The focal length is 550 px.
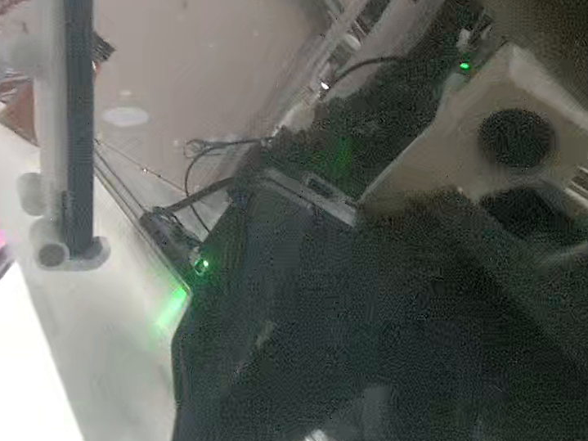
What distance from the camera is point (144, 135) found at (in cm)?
16.7

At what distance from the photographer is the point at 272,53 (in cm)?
16.2

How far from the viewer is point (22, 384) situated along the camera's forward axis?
0.168 m

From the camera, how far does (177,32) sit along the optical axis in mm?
169

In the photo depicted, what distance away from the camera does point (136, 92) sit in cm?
16.8

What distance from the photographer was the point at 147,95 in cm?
16.8
